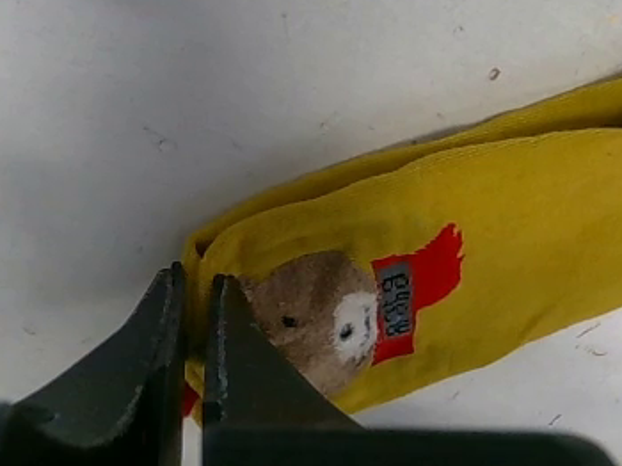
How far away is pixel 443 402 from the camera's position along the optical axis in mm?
244

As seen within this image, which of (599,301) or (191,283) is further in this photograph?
(599,301)

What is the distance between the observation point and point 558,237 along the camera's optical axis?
198 mm

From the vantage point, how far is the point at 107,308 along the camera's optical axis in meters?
0.158

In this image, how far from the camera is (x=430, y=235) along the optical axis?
178mm

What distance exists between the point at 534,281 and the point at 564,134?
1.97 inches

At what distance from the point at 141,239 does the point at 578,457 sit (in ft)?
0.413

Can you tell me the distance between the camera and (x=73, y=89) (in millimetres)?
122

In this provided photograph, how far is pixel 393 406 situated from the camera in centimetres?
23.3

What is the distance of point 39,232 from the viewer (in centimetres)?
13.8

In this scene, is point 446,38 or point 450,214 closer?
point 446,38

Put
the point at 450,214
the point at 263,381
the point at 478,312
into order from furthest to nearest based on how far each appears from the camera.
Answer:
the point at 478,312 > the point at 450,214 > the point at 263,381

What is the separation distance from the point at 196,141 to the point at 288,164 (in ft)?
0.075

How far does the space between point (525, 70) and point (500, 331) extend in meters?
0.084

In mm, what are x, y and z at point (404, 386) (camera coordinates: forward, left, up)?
(212, -27, -45)

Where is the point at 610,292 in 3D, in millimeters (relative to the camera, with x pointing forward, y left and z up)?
(222, -90, -18)

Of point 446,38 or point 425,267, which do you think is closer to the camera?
point 446,38

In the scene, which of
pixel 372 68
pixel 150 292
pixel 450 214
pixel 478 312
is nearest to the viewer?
pixel 150 292

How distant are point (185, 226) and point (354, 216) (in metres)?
0.040

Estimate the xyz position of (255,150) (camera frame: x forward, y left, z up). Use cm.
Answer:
(14.7, 1.2, 1.8)

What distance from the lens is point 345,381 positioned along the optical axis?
7.65 inches

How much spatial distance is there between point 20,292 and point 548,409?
207 mm

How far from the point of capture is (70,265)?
147 millimetres
